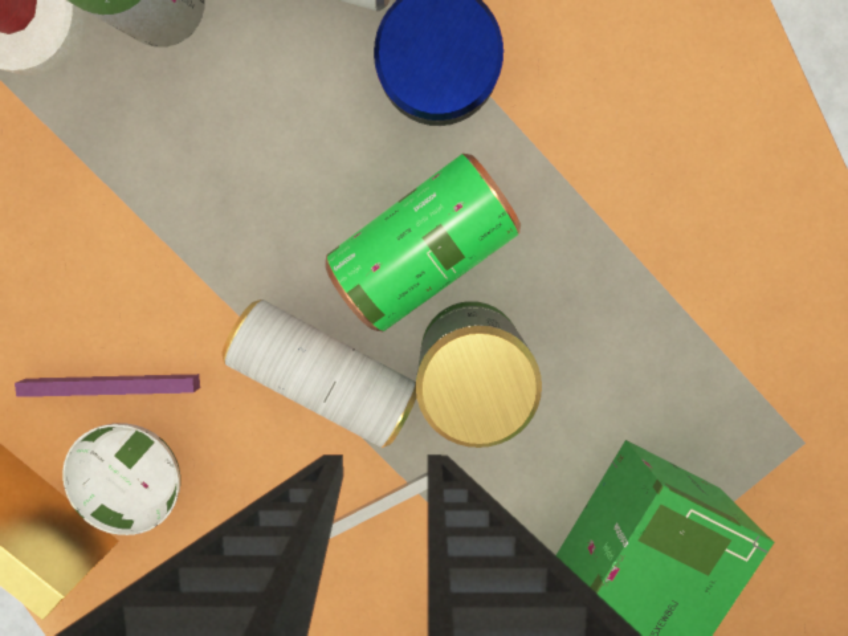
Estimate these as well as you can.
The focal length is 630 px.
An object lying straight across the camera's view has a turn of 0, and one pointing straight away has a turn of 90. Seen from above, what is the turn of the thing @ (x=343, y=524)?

29°

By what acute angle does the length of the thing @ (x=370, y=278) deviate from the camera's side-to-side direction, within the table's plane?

36°

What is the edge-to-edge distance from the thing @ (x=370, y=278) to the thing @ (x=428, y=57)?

0.9in

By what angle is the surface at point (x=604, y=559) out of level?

90°

